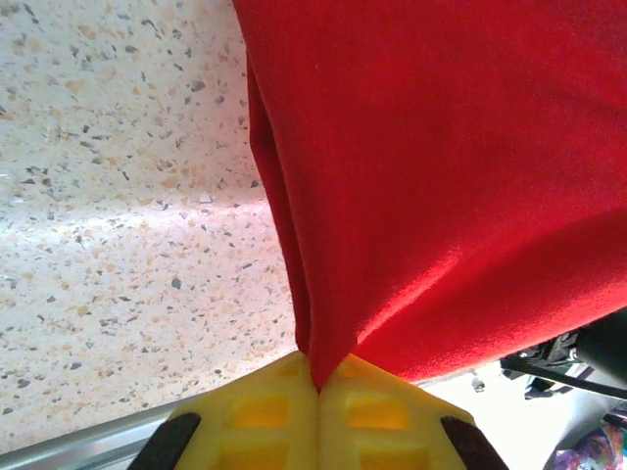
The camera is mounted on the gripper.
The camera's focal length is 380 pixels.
Input: Say which is more distant from the camera: the surface at column 485, row 187 or the surface at column 11, row 275.
Output: The surface at column 485, row 187
Input: Depth estimate for the surface at column 475, row 390, please. Measure in metres.
Output: 0.314 m
Input: Where along the depth axis is the surface at column 4, row 343, counting from the camera? Measure in metres.
Output: 0.127 m
Input: The surface at column 325, row 23 nearer to the lens than the surface at column 401, row 455? Answer yes or no.
Output: No
Input: Let me know the depth of the surface at column 524, row 307. Measure in metres.
Output: 0.144 m
Input: Can you measure the surface at column 475, row 390 to the surface at column 401, row 455? Measure in metres.
Output: 0.299 m
